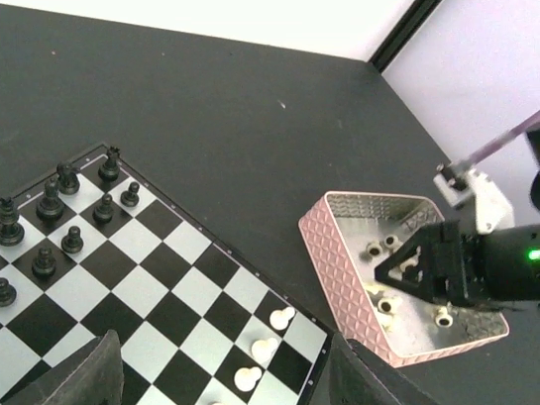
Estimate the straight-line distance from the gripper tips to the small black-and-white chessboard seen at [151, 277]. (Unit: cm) 21.4 centimeters.
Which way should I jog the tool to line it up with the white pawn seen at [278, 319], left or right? Right.
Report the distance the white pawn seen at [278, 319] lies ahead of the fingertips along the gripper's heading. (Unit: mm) 182 millimeters.
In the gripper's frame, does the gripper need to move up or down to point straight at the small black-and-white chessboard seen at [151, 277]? Down.
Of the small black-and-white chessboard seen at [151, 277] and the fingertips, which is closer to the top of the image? The small black-and-white chessboard seen at [151, 277].
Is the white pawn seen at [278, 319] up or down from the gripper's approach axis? Down.
